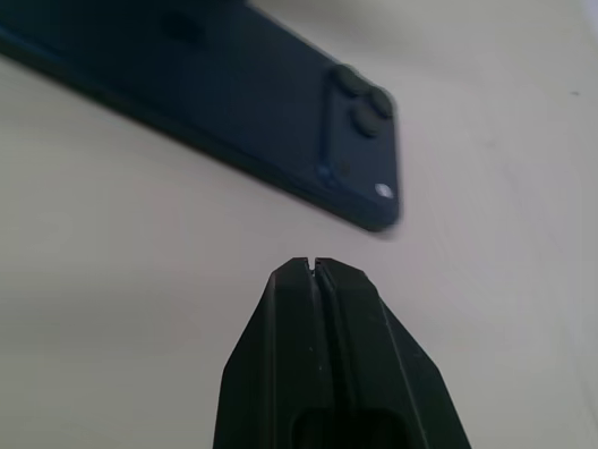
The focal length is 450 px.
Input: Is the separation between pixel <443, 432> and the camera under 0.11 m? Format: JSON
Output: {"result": true}
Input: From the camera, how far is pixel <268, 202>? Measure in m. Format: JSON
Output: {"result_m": 0.151}
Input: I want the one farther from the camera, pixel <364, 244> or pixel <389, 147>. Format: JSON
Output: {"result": "pixel <389, 147>"}
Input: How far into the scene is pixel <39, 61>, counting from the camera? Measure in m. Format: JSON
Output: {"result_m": 0.122}
